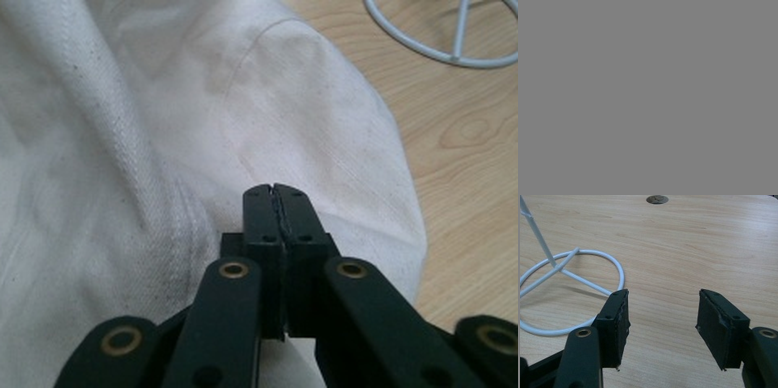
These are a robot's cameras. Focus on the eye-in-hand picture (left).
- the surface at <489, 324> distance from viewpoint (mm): 61
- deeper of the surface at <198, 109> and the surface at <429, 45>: surface at <429, 45>
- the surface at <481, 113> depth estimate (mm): 241
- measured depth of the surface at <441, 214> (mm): 197
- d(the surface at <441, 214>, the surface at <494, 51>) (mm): 166
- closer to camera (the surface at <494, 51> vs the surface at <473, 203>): surface at <473, 203>
